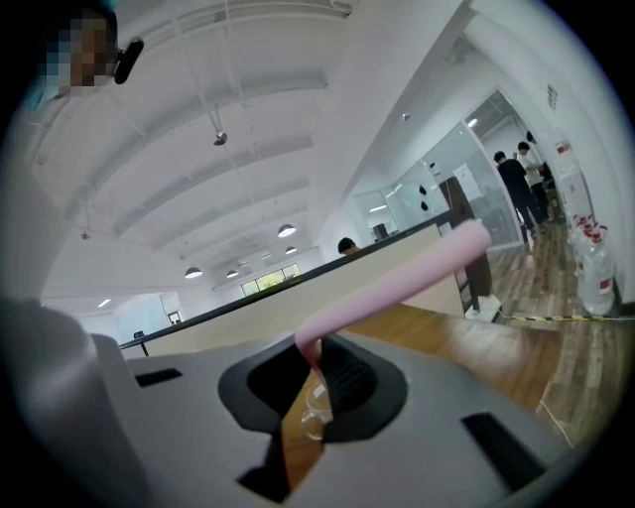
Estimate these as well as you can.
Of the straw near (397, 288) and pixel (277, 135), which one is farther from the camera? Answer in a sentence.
I'd go with pixel (277, 135).
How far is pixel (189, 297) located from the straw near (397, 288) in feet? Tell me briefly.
~23.0ft
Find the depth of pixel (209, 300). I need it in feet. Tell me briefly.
Roughly 16.6ft.
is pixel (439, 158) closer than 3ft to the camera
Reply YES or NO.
NO
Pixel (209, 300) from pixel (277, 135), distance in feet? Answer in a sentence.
That's roughly 20.0ft.
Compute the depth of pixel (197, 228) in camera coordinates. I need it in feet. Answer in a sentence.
The depth is 12.0ft.
